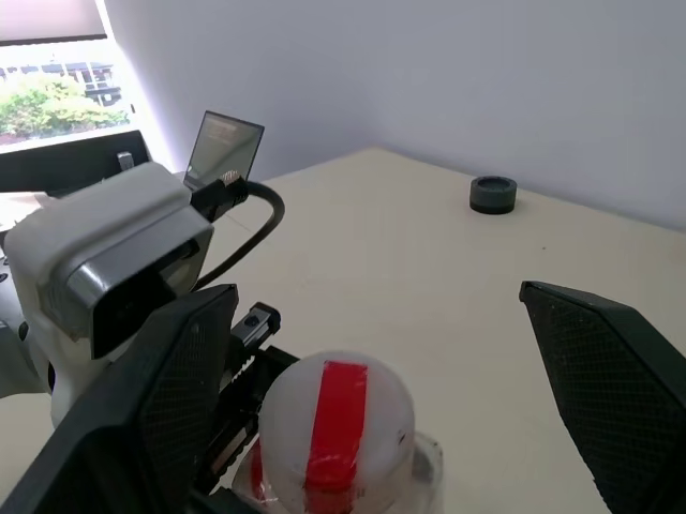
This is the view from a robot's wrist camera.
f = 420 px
Prompt: nearer the camera? the point at (658, 362) or the point at (347, 336)
1: the point at (347, 336)
2: the point at (658, 362)
Response: 2

Prompt: nearer the camera? the point at (526, 202) or the point at (223, 305)
1: the point at (526, 202)
2: the point at (223, 305)
Response: 2

Prompt: The point at (610, 349) from the point at (223, 305), distance?
1: 38 millimeters
2: 74 millimeters
3: 142 millimeters
Response: 2

Prompt: I need the actual distance from the point at (658, 362) to the point at (347, 336), not the on-screen one.
1: 702 millimeters
2: 156 millimeters
3: 74 millimeters
4: 331 millimeters
Response: 4

Prompt: From where this photo was taken, how far away is the point at (664, 366)?
1: 307 millimeters
2: 181 millimeters
3: 63 millimeters
4: 107 millimeters
Response: 3

Prompt: Not the pixel distance, the real one: how far is the point at (526, 202) from the point at (664, 366)?
1: 588 millimeters
2: 239 millimeters
3: 375 millimeters
4: 921 millimeters
Response: 1

Prompt: I want to know how far the point at (623, 436) is from the camera.
1: 11 millimeters
2: 37 millimeters
3: 68 millimeters
4: 20 millimeters
Response: 3

Prompt: How much distance separates the camera from the point at (610, 349)?
1: 315 millimeters
2: 149 millimeters
3: 664 millimeters
4: 71 millimeters
Response: 4

